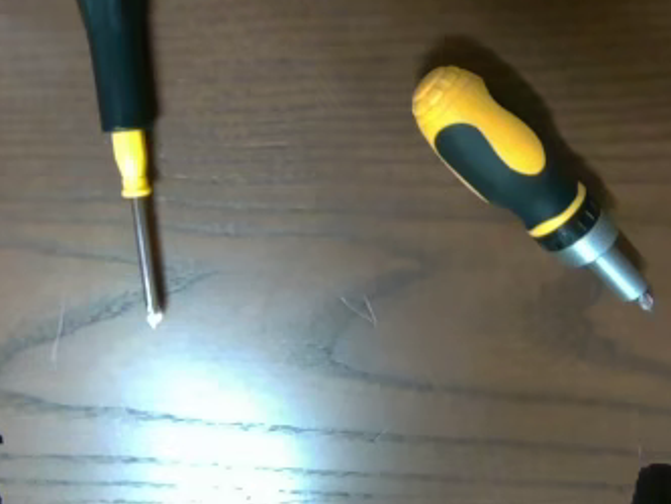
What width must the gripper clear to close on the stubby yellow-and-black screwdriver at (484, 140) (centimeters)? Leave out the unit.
2.2
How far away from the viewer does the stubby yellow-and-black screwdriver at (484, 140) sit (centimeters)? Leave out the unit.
21.2
